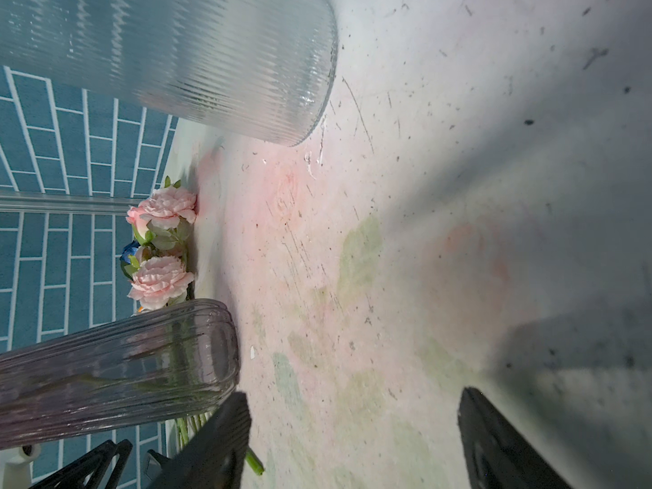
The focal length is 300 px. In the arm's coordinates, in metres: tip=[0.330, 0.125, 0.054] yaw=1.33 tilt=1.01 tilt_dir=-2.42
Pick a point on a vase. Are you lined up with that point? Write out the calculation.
Vase: at (149, 368)
Going straight down, the gripper lands at: (435, 366)
Gap right in the image ~ -0.249 m
Gap up in the image ~ -0.061 m
Image right, in the arm's axes = (cos(yaw), sin(yaw)) = (cos(1.33), sin(1.33)) = (0.238, 0.971)
Image up, in the arm's axes = (-sin(yaw), cos(yaw)) = (-0.971, 0.238)
Move = gap right * image right + gap up * image up = -0.249 * (0.238, 0.971) + (-0.061) * (-0.971, 0.238) = (0.000, -0.256) m
New position = tip + move = (0.330, 0.125) + (0.000, -0.256) = (0.330, -0.131) m
Distance to move = sqrt(0.000**2 + (-0.256)**2) = 0.256 m
Lined up (within 0.02 m)? 0.256 >= 0.02, so no
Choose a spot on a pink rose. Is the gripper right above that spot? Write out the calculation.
Pink rose: at (160, 280)
Going straight down, the gripper lands at: (435, 366)
Gap right in the image ~ -0.389 m
Gap up in the image ~ -0.003 m
Image right, in the arm's axes = (cos(yaw), sin(yaw)) = (cos(1.33), sin(1.33)) = (0.238, 0.971)
Image up, in the arm's axes = (-sin(yaw), cos(yaw)) = (-0.971, 0.238)
Move = gap right * image right + gap up * image up = -0.389 * (0.238, 0.971) + (-0.003) * (-0.971, 0.238) = (-0.090, -0.378) m
New position = tip + move = (0.330, 0.125) + (-0.090, -0.378) = (0.240, -0.253) m
Distance to move = sqrt((-0.090)**2 + (-0.378)**2) = 0.389 m
Lined up (within 0.02 m)? 0.389 >= 0.02, so no
